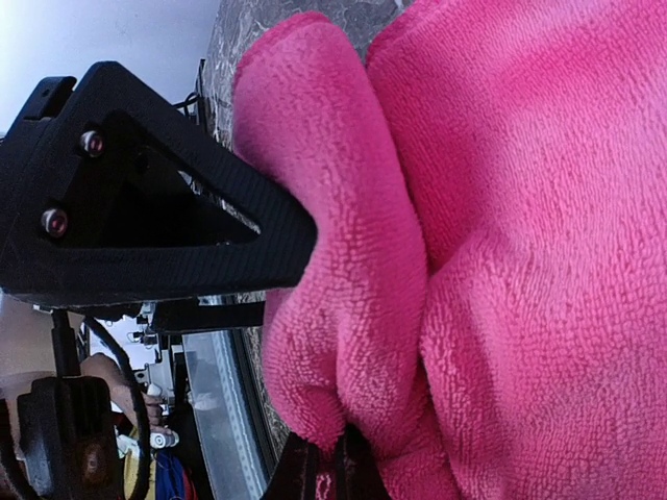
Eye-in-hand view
How far is point (289, 70) from where the picture was taken? Report lengths in inches. Return JSON.
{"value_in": 3.0}

What's the 3D distance point (264, 200) to point (351, 384)? Report lengths in inches. Return JSON.
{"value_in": 1.8}

What's the camera's distance to point (511, 47)? Report lengths in inches. Return JSON.
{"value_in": 2.6}

Do you think point (389, 60) or point (523, 77) is closer to the camera? Return JSON.
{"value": "point (523, 77)"}

Distance from point (289, 70) to point (511, 47)? Report lengths in inches. Return JSON.
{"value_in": 2.1}

